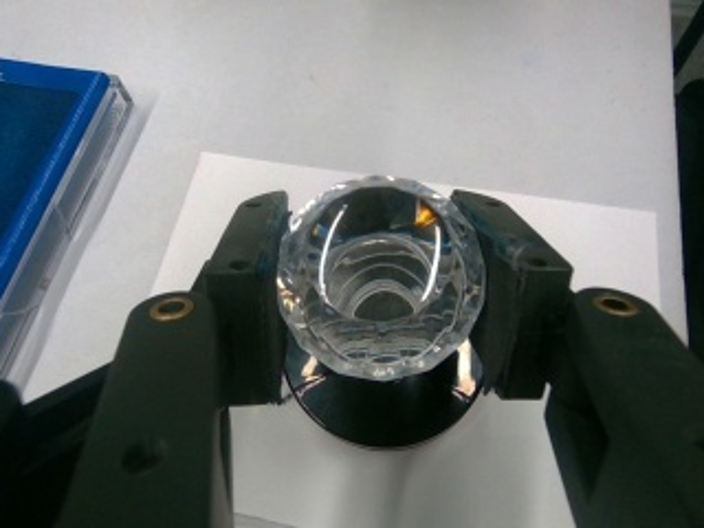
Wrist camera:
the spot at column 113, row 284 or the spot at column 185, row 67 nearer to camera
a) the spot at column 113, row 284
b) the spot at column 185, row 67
a
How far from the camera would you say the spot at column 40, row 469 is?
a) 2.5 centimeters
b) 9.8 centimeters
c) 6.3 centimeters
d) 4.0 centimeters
c
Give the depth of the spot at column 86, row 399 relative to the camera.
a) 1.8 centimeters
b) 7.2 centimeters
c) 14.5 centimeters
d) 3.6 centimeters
b
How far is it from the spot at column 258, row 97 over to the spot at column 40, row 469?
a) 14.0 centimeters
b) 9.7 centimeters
a
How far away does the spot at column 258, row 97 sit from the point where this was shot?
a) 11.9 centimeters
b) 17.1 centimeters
b
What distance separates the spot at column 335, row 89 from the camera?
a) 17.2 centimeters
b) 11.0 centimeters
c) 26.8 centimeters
a
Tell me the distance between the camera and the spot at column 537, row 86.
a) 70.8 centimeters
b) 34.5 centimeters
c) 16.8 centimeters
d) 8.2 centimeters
c
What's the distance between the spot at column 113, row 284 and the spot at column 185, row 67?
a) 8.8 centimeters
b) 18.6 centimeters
a
